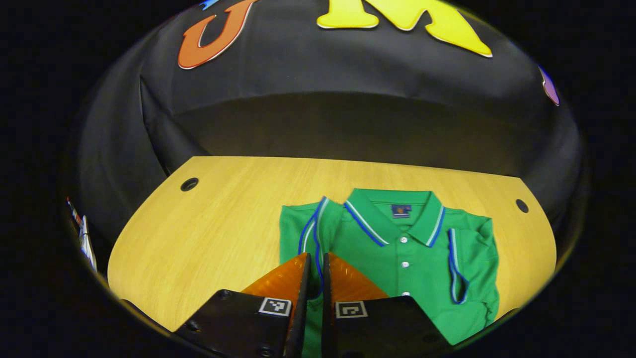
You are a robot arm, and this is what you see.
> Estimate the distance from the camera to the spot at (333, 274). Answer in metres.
0.098 metres.
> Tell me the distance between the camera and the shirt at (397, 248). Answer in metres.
0.189 metres.
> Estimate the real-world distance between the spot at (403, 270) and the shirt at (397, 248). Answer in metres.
0.041 metres.
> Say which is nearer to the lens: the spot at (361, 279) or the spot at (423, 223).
The spot at (361, 279).
